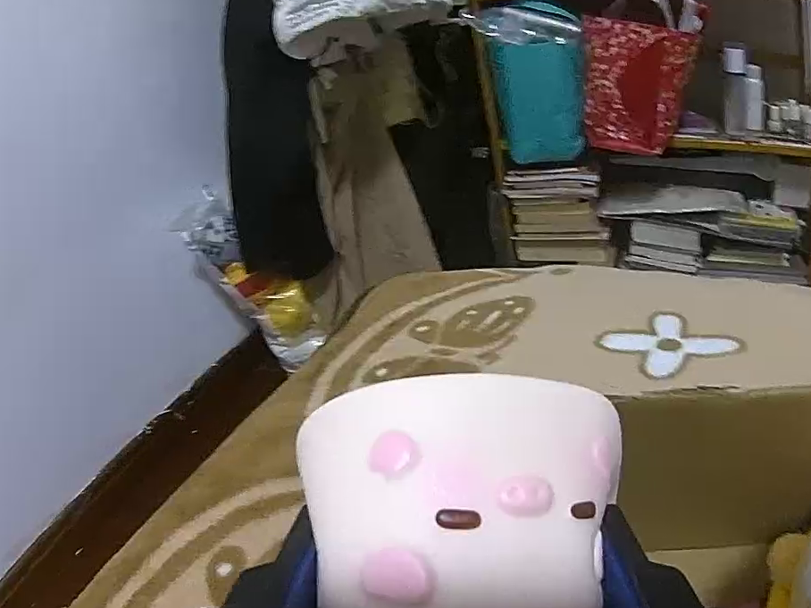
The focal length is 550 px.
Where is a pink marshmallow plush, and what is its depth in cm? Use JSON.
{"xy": [455, 499], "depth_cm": 9.9}
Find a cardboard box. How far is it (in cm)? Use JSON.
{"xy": [723, 470], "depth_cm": 22.3}
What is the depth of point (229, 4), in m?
0.82
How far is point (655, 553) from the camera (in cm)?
26.8
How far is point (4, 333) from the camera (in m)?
0.75
